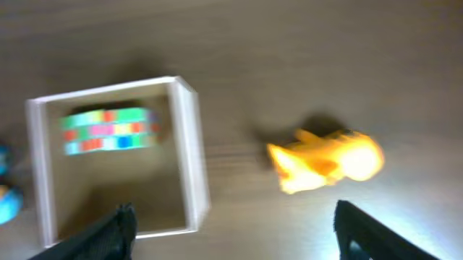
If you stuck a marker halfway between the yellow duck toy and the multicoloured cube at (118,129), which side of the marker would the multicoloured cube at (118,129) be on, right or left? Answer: Left
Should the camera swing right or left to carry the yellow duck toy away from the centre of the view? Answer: Left
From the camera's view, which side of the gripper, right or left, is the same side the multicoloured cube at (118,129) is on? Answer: Left
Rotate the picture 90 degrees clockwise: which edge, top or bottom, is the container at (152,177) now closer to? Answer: Top
